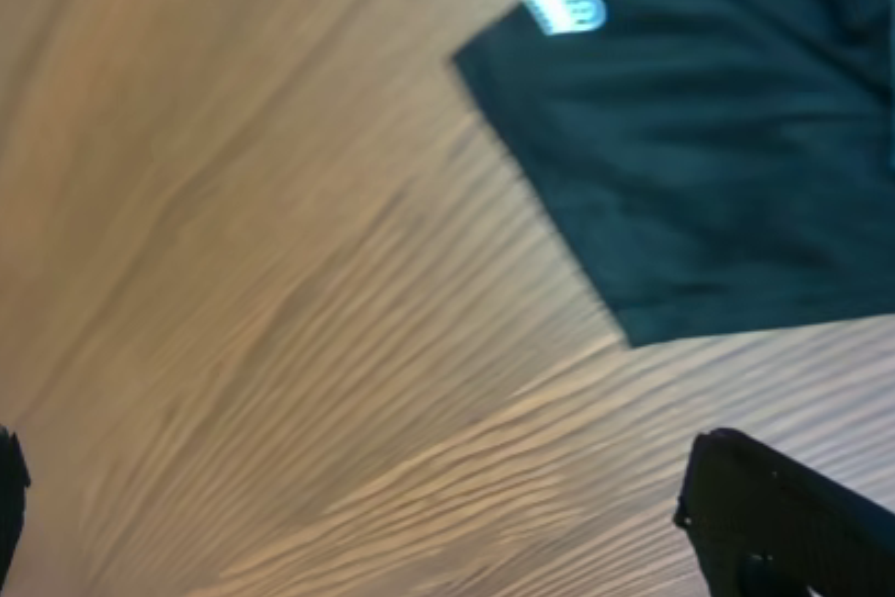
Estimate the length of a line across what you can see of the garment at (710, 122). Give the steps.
Actual span ≈ 14.9 cm
Opposite edges: (556, 222), (892, 6)
Apparent span = √((892 − 556)² + (222 − 6)²) = 399 px
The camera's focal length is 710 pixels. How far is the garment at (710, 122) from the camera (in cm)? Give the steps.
Distance = focal length × actual span / apparent span = 710 × 14.9 / 399 = 26.5 cm
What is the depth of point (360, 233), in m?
0.397
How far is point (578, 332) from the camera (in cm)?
34.3
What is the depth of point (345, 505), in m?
0.453
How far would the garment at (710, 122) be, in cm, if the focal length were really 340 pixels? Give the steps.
Distance = focal length × actual span / apparent span = 340 × 14.9 / 399 = 12.7 cm
